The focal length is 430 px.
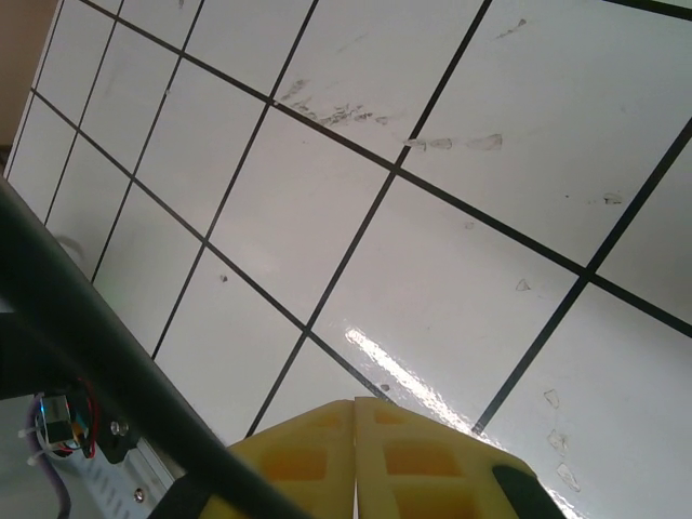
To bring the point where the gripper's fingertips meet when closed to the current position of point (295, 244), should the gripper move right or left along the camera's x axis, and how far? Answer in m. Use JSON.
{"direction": "left", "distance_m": 0.031}

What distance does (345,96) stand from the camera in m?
0.233

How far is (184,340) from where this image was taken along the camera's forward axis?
291mm

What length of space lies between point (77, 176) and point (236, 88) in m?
0.195

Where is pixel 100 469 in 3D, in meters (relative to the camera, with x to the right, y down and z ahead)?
(-0.193, 0.162, 0.332)

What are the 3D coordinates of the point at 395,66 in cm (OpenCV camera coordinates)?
(2.5, -10.2, 21.9)

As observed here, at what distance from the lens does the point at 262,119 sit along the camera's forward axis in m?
0.264

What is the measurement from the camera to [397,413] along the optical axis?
0.270 feet

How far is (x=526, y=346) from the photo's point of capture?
0.181 meters

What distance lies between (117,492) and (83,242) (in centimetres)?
20.2

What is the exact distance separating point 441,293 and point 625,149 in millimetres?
94

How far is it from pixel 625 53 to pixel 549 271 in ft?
0.297

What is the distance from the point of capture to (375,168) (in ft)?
0.727

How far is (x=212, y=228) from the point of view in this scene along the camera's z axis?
28.2 cm

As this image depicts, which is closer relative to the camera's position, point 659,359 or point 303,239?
point 659,359

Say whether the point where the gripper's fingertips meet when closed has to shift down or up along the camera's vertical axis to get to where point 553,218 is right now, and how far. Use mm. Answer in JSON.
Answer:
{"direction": "up", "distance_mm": 53}

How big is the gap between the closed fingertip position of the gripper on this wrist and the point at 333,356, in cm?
13.7

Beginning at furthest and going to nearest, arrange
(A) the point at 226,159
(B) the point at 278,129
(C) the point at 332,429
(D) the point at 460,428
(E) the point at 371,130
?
(A) the point at 226,159, (B) the point at 278,129, (E) the point at 371,130, (D) the point at 460,428, (C) the point at 332,429

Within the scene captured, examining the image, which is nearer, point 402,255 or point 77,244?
point 402,255

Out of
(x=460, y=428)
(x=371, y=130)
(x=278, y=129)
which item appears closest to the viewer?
(x=460, y=428)

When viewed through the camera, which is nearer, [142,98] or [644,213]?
[644,213]

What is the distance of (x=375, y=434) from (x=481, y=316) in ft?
0.428

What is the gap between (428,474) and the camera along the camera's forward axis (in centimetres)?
6.8

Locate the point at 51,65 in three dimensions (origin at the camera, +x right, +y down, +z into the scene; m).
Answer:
(-0.282, -0.191, 0.406)

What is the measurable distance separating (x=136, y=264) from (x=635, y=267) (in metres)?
0.314

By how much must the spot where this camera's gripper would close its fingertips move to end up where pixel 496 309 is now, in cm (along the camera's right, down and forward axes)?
(6.4, -1.4, 9.4)

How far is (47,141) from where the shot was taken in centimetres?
40.3
